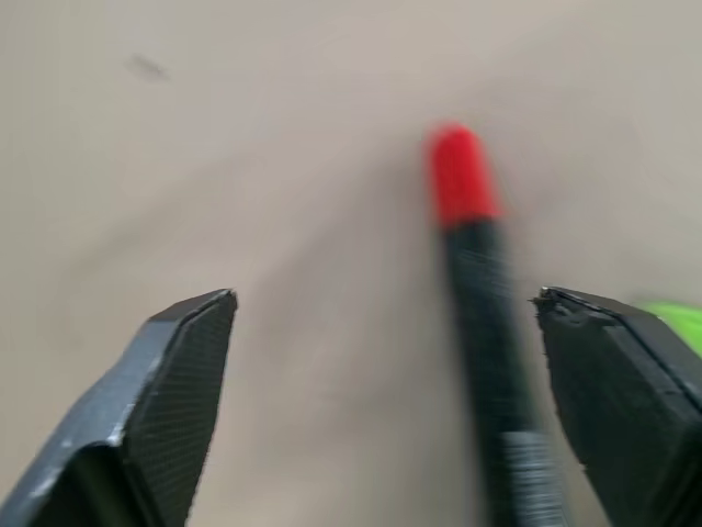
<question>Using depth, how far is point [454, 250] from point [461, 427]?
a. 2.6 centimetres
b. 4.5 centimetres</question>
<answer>b</answer>
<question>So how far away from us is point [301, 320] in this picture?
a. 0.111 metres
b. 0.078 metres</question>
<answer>a</answer>
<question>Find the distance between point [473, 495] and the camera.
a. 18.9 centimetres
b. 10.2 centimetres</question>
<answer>b</answer>
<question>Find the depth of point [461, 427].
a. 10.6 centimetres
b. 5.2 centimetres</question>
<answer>a</answer>
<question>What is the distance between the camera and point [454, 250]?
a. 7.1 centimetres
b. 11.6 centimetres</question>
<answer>b</answer>
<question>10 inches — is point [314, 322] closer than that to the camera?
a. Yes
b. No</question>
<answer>a</answer>
